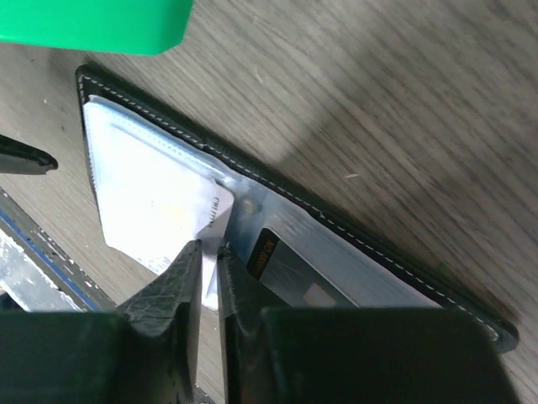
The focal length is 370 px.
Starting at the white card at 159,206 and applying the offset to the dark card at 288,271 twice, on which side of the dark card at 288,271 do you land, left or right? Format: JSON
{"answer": "right"}

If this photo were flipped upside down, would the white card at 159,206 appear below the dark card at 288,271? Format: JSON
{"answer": "yes"}

